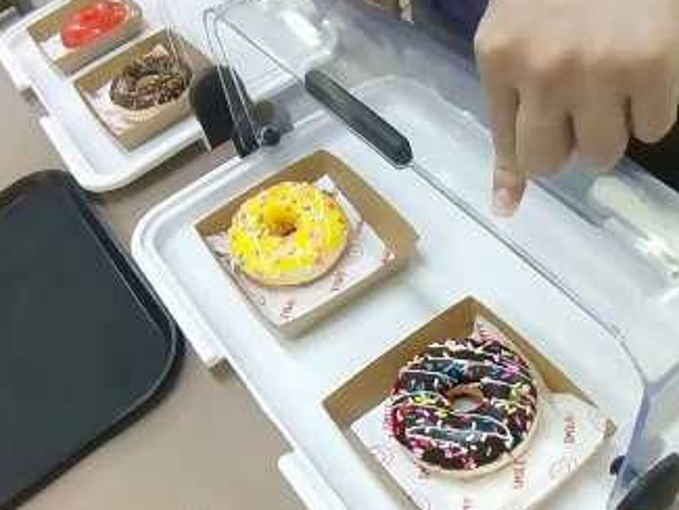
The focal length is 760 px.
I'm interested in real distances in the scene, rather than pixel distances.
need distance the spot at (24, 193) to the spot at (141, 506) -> It's about 40.2cm.
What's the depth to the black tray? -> Somewhere near 63.9cm.
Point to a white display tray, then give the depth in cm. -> (320, 500), 45.4cm
